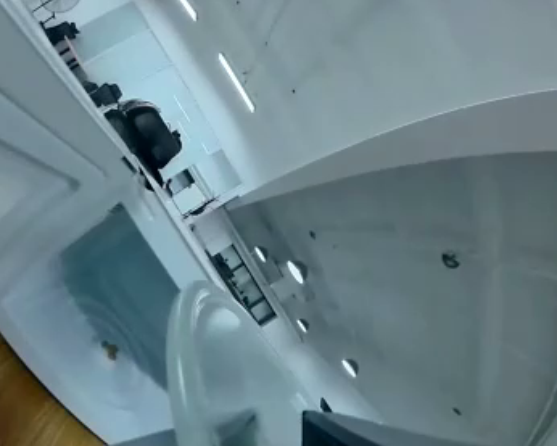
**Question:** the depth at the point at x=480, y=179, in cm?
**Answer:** 172.9

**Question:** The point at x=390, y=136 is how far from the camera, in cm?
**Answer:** 129.7

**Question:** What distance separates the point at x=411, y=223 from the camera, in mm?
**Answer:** 2507

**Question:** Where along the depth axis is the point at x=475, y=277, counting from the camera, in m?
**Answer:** 2.031

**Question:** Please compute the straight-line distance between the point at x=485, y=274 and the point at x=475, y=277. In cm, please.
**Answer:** 12.1

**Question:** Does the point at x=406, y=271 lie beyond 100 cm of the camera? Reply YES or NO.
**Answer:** YES

